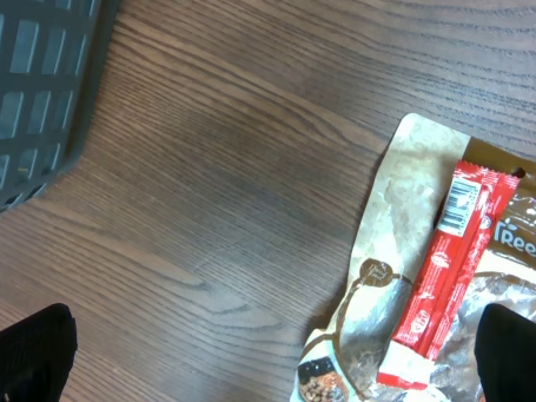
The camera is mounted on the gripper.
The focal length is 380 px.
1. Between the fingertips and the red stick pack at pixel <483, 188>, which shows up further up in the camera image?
The red stick pack at pixel <483, 188>.
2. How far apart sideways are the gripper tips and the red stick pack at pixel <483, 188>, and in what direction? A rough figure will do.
Right: 5 in.
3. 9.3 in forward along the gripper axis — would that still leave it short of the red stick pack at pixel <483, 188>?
No.
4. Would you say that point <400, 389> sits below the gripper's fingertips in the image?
Yes.
